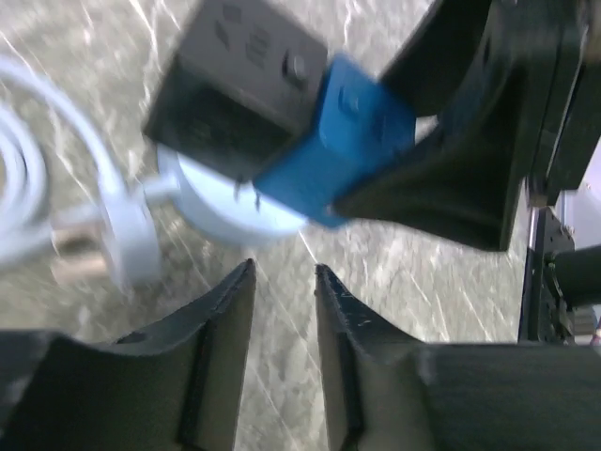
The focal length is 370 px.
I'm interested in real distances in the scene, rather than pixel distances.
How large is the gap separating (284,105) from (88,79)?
121 millimetres

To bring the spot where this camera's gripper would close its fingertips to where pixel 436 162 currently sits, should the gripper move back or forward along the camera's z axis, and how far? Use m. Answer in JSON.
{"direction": "back", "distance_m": 0.020}

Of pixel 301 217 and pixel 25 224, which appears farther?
pixel 301 217

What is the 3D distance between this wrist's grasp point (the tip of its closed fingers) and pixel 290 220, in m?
0.058

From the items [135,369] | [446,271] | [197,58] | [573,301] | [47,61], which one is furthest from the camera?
[573,301]

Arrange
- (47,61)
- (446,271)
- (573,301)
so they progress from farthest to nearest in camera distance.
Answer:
1. (573,301)
2. (446,271)
3. (47,61)

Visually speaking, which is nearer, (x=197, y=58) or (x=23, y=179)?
(x=197, y=58)

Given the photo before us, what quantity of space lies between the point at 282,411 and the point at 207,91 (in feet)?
0.542

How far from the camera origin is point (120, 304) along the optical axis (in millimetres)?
171

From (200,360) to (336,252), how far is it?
19.5cm

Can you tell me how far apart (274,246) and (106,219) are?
0.339 feet

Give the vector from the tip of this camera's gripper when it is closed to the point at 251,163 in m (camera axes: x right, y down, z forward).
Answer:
(-0.016, -0.048, 0.020)

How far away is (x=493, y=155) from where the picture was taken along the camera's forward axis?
118 mm

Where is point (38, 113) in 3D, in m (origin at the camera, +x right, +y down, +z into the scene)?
(-0.126, -0.056, 0.177)

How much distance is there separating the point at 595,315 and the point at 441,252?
0.860 ft

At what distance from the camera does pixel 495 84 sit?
0.090 meters

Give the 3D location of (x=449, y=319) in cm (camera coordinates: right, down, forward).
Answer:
(12.4, 7.6, 30.3)

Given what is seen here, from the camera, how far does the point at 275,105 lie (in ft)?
0.476

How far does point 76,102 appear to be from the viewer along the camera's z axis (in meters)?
0.188

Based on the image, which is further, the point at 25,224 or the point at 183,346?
the point at 25,224

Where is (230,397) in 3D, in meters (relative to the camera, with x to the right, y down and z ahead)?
(-0.018, 0.043, 0.093)

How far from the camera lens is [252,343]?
0.201 metres

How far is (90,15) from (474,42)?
207 millimetres

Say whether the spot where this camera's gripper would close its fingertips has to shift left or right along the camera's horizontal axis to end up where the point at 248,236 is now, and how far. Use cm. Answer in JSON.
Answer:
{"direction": "left", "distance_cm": 2.2}

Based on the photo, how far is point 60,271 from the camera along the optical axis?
16.2cm

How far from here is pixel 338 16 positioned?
35.1 cm

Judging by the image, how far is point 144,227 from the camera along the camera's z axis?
0.486 feet
